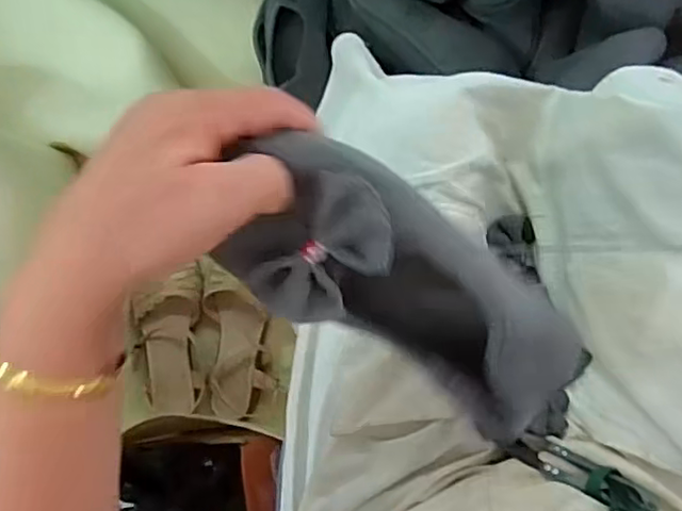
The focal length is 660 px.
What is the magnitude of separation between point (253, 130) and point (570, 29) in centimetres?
64.9

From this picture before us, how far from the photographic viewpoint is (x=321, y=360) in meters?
0.47

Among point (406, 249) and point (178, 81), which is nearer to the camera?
point (406, 249)

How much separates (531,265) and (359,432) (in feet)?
0.60

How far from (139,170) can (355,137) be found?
0.24m

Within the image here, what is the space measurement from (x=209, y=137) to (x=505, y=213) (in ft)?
0.98

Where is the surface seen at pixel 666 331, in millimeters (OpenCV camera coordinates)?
(205, 48, 415)

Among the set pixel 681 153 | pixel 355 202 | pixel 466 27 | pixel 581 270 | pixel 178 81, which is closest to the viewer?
pixel 355 202

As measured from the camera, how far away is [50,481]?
0.898 ft

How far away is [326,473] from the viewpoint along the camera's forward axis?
442 mm

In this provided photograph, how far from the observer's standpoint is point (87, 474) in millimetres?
295

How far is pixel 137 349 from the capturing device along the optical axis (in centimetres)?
87.4

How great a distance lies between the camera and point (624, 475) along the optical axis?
412 millimetres

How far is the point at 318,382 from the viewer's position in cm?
46.9

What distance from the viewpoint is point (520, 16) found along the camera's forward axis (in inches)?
31.06

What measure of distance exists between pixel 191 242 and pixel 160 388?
0.65 m

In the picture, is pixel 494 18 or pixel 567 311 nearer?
pixel 567 311

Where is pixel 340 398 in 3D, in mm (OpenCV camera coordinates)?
(0, 96, 441)

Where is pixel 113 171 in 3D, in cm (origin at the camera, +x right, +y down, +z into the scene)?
(-8.9, -3.3, 25.9)

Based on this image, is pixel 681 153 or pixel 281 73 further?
pixel 281 73

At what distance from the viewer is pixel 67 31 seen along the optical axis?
102.9 centimetres

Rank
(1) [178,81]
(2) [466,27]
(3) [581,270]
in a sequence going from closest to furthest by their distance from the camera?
1. (3) [581,270]
2. (2) [466,27]
3. (1) [178,81]

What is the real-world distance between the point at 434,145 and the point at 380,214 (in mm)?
164
